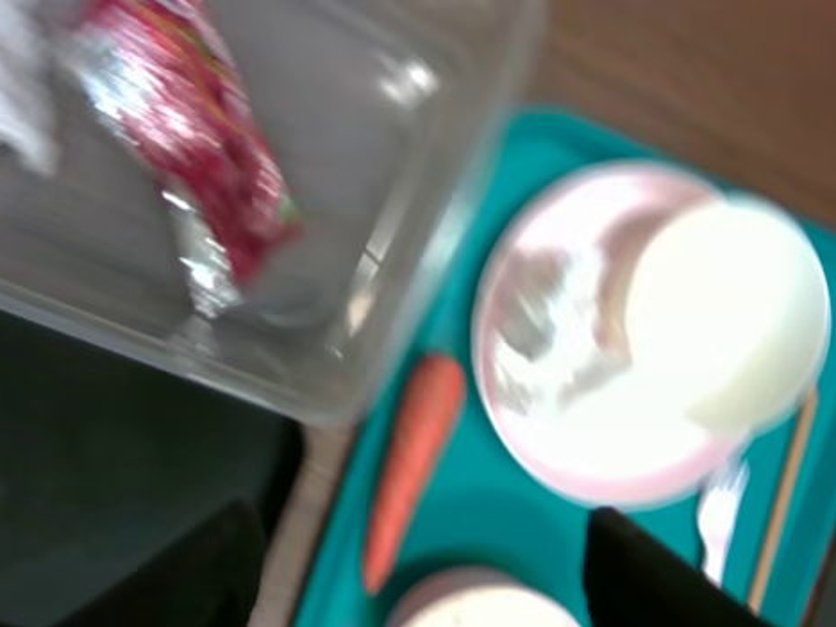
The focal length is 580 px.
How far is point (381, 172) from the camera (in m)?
0.298
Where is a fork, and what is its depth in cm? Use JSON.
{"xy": [718, 506], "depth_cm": 35.3}
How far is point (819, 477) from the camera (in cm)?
36.9
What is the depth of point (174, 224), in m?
0.279
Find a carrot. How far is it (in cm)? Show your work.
Pixel: (429, 408)
Edge pixels: (364, 584), (449, 358)
Size in the image = √((449 − 364)² + (584 − 358)²) = 241 px
True size ≈ 12.8 cm
Distance = focal length × true size ÷ size in the image = 580 × 12.8 ÷ 241 = 30.8 cm
